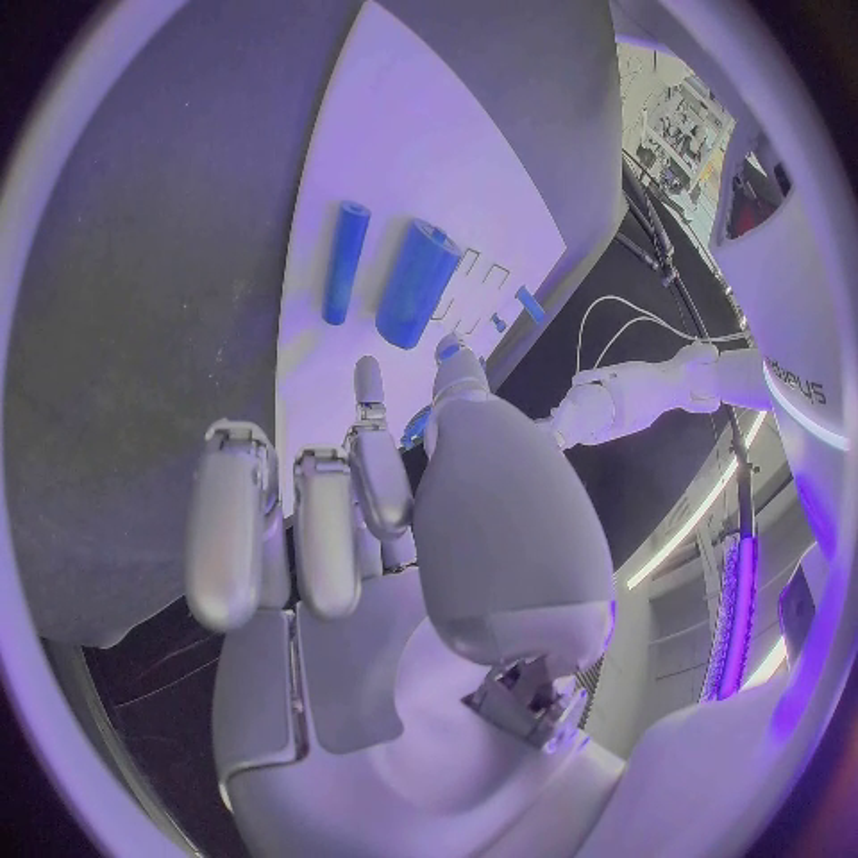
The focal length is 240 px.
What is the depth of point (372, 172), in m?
0.083
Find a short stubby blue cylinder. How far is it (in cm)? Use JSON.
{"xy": [353, 218], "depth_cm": 8.5}
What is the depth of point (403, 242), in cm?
12.3
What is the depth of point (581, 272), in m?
0.505
